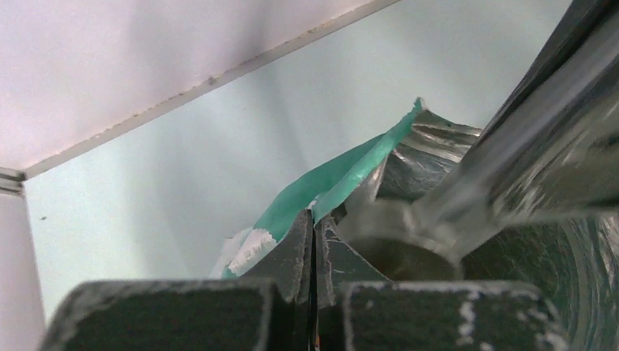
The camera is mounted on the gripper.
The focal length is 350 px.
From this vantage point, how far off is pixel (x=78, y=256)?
0.524 m
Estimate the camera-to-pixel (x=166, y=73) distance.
0.521 m
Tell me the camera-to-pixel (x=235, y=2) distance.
0.454 m
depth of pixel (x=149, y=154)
0.546 m
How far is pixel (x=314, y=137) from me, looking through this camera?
0.499 m
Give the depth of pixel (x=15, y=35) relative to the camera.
0.390 m
